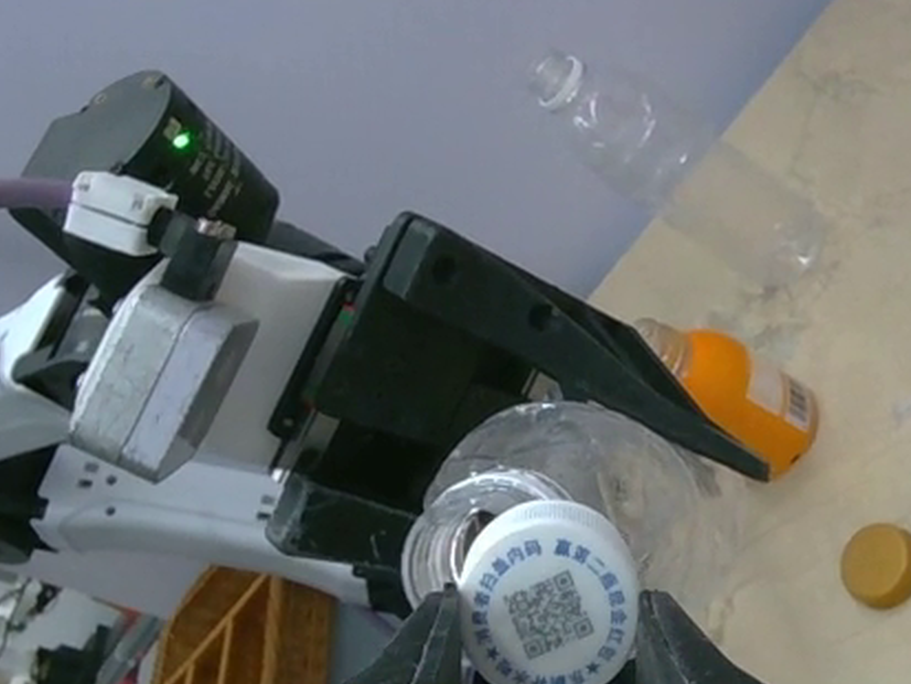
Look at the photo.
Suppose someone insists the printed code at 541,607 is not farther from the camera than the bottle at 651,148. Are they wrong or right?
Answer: right
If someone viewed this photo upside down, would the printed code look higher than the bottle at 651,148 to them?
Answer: yes
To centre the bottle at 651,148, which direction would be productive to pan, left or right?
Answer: right
